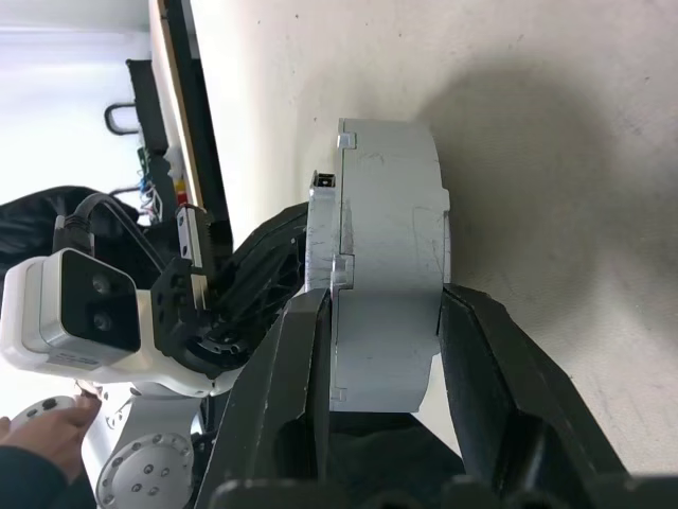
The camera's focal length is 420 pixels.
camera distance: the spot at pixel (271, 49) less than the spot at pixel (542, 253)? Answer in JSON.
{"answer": false}
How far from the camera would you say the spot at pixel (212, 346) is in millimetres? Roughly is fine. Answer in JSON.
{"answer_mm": 189}
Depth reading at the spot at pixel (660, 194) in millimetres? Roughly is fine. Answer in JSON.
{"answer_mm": 85}
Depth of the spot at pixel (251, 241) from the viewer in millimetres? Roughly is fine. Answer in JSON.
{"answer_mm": 168}
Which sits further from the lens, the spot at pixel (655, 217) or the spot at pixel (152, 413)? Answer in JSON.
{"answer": "spot at pixel (152, 413)"}
